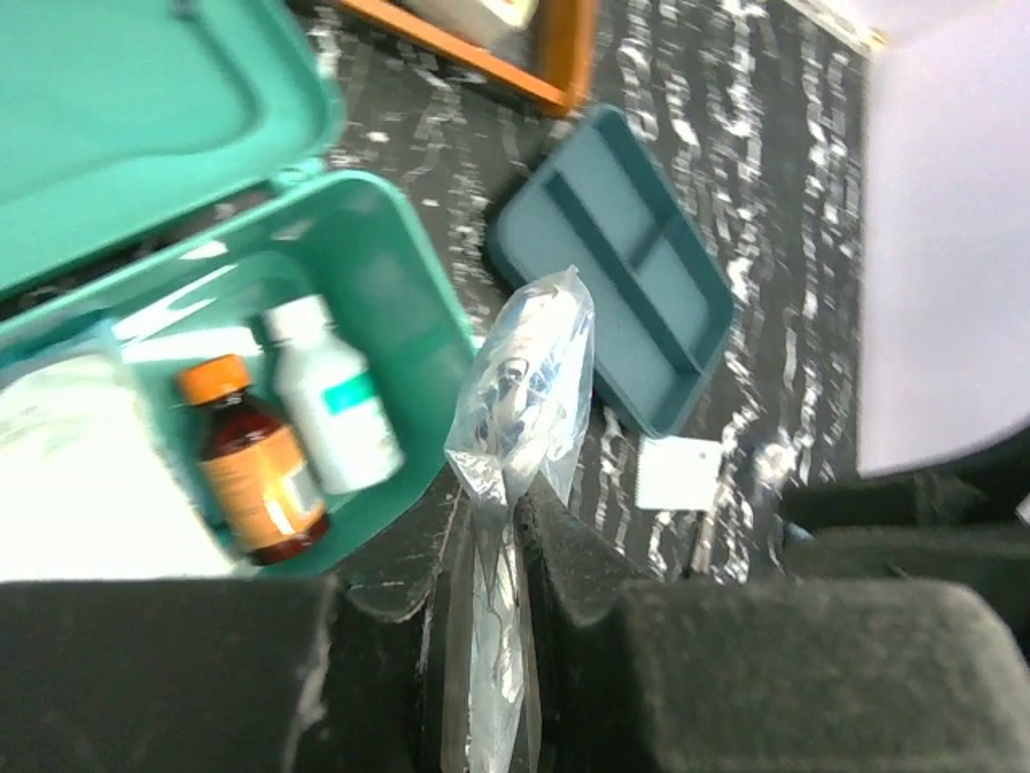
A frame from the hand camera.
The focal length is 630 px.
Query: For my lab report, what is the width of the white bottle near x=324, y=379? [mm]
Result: 42 millimetres
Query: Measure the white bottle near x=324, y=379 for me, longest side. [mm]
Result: 98 millimetres
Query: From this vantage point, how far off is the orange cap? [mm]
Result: 286 millimetres
